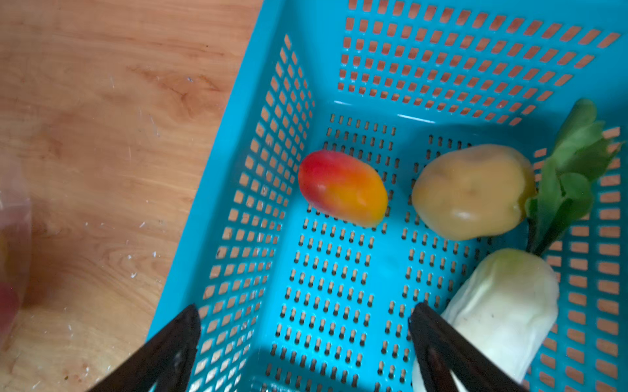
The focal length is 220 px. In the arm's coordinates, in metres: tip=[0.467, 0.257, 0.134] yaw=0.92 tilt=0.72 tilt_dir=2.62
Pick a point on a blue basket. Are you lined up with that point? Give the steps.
Blue basket: pixel (258, 189)
Spot straight below the gripper: (318, 278)
Error right in the picture ≈ -0.036 m
Error up in the picture ≈ 0.064 m
Picture right, in the arm's axes = (cos(yaw), sin(yaw)) = (cos(0.92), sin(0.92)) = (0.606, 0.796)
Picture up, in the arm's axes = (-sin(yaw), cos(yaw)) = (-0.796, 0.606)
Move = error right × picture right + error up × picture up = -0.036 × (0.606, 0.796) + 0.064 × (-0.796, 0.606) = (-0.073, 0.010) m
Target = tip + move = (0.467, 0.257) + (-0.073, 0.010) = (0.394, 0.267) m
Distance to move = √((-0.073)² + 0.010²) = 0.074 m
Lined up (within 0.02 m)? 0.074 ≥ 0.02, so no
